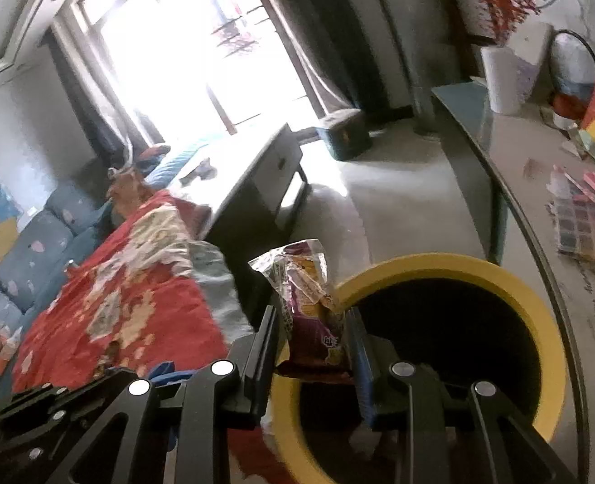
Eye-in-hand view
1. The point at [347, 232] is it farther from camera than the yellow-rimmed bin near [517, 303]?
yes
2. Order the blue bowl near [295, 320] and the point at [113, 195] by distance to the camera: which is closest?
I can't tell, because I don't see any blue bowl.
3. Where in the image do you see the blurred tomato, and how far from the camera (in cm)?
This photo doesn't show any blurred tomato.
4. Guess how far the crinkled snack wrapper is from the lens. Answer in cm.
Around 10.3 cm.
